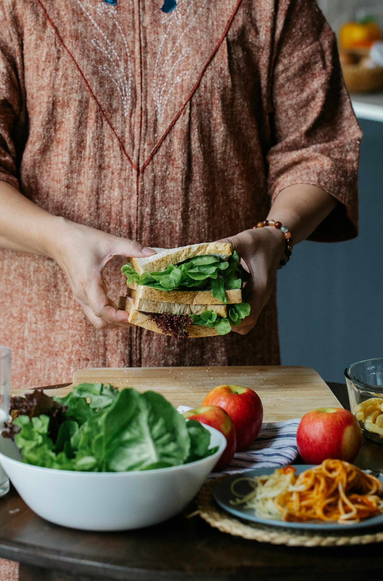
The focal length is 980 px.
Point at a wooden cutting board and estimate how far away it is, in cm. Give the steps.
Position in the image: (200, 380)
Edges: (47, 391), (338, 401)
Size in the image = sqrt((338 - 47)**2 + (401 - 391)**2) = 291 px
True size ~ 34.1 cm
Distance from the camera = focal length * true size / size in the image = 980 * 34.1 / 291 = 114.8 cm
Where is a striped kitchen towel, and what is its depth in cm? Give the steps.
Position in the image: (265, 447)
Edges: (211, 475), (296, 442)
Size in the image = sqrt((296 - 211)**2 + (475 - 442)**2) = 91 px
True size ~ 8.3 cm
Distance from the camera = focal length * true size / size in the image = 980 * 8.3 / 91 = 89.4 cm
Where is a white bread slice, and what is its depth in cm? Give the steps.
Position in the image: (182, 295)
Edges: (131, 291), (240, 298)
Size in the image = sqrt((240 - 131)**2 + (298 - 291)**2) = 109 px
True size ~ 12.4 cm
Distance from the camera = focal length * true size / size in the image = 980 * 12.4 / 109 = 111.5 cm
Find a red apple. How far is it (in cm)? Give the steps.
Position in the image: (239, 411)
Edges: (221, 385), (256, 436)
Size in the image = sqrt((256 - 221)**2 + (436 - 385)**2) = 62 px
True size ~ 5.7 cm
Distance from the camera = focal length * true size / size in the image = 980 * 5.7 / 62 = 90.1 cm
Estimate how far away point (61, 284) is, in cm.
119.8
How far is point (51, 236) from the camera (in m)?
1.100
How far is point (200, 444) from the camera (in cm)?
78.4
